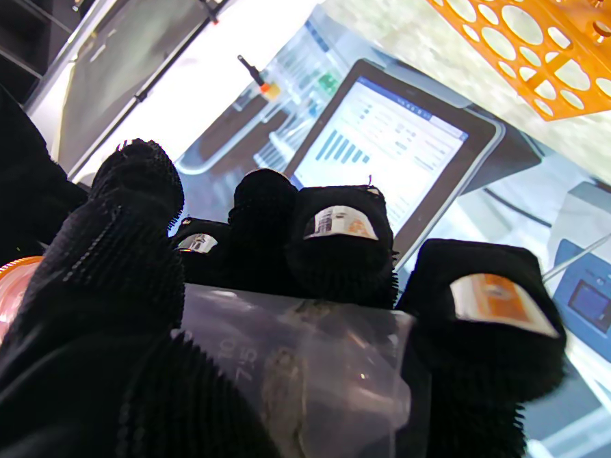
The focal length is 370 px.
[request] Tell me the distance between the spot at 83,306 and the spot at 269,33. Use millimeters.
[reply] That's roughly 1281mm.
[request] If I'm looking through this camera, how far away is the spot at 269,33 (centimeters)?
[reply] 117.4cm or so.
